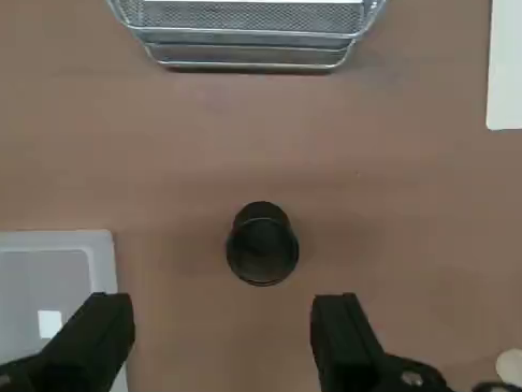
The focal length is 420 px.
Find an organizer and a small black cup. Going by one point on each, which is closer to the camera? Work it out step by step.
Organizer: at (248, 28), depth ≈ 40.5 cm
Small black cup: at (263, 245), depth ≈ 50.2 cm
Compare the depths: 40.5 < 50.2
Closer to the camera: organizer
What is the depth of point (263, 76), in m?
0.56
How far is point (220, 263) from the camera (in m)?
0.61
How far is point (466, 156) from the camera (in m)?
0.58
